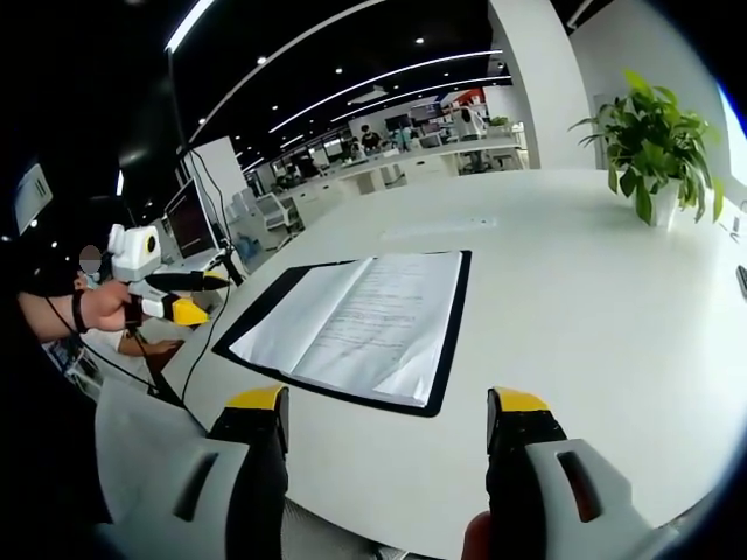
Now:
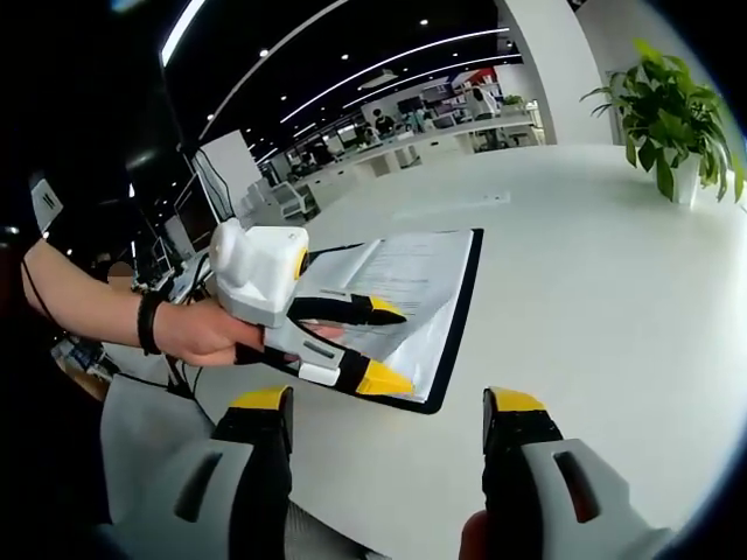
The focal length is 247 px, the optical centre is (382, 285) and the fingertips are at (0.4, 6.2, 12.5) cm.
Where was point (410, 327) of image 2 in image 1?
[406, 339]
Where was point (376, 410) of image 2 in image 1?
[374, 413]
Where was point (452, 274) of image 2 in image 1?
[444, 292]
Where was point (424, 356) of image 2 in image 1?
[421, 365]
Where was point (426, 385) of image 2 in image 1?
[425, 390]
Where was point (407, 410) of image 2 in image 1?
[406, 413]
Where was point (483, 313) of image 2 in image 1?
[474, 326]
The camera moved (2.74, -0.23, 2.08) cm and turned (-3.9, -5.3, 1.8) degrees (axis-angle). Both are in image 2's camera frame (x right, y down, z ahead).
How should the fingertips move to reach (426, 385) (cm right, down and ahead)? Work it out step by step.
In image 1: (425, 390)
Lens distortion: small
Without the rotation = (425, 390) rotated by (3.9, 5.3, -1.8) degrees = (451, 371)
Disparity in x = 451 - 426 = 25 px
Pixels from centre = 451 - 382 = 69 px
Depth = (focal length * move right - pixels from centre * move ahead) / disparity = (247 * 2.74 - 69 * 2.08) / 25 = (676.78 - 143.52) / 25 = 533.26 / 25 = 21.3 cm
Right of the camera ≈ 4.0 cm
Down from the camera ≈ 9.3 cm
Offset = (right, down, depth) - fingertips = (4.0, 9.3, 21.3) - (0.4, 6.2, 12.5) = (3.6, 3.1, 8.8) cm
If I closed now, would that point be between the fingertips? no
